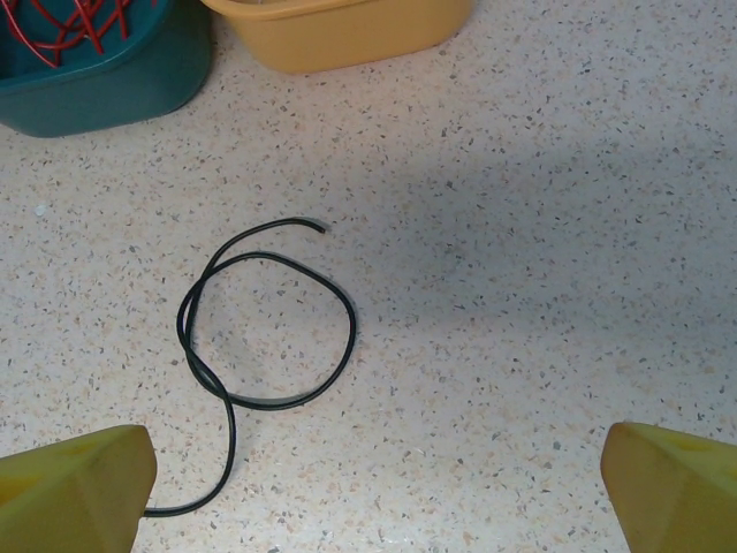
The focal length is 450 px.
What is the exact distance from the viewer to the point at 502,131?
0.251 metres

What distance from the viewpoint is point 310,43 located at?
0.780 ft

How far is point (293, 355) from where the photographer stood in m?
0.241

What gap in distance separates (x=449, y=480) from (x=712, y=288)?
0.526 ft

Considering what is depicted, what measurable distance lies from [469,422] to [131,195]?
23.6 centimetres

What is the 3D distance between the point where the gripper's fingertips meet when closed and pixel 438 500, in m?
0.146

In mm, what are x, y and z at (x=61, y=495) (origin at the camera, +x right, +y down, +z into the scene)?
(-47, 33, 69)

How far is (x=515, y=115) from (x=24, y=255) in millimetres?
306

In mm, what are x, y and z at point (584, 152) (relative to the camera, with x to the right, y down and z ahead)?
(116, -70, 243)

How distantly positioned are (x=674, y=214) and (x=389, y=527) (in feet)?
0.698

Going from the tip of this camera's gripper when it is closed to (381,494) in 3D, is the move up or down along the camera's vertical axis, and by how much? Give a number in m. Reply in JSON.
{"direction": "down", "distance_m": 0.070}

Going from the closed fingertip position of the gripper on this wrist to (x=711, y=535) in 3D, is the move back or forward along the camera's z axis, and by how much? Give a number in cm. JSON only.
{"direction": "back", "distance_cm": 2.7}

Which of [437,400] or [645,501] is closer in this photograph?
[645,501]

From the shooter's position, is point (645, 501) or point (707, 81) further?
point (707, 81)

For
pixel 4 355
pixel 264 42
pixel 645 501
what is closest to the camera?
pixel 645 501

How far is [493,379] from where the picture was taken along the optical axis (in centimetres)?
22.5

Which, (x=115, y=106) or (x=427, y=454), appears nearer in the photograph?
(x=427, y=454)

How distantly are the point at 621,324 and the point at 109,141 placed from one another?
1.039 ft

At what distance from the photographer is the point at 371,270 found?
245 millimetres

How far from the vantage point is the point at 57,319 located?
0.864 feet

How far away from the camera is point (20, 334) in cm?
26.5

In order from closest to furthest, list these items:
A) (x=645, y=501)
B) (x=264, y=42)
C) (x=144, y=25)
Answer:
(x=645, y=501)
(x=144, y=25)
(x=264, y=42)

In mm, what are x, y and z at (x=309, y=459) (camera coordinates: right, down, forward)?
(-31, 90, 229)

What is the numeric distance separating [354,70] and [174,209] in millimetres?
136

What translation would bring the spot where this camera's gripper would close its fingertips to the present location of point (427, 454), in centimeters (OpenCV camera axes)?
(2.7, 5.1, 12.9)

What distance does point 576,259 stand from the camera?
232 mm

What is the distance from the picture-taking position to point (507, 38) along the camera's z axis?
26.3 cm
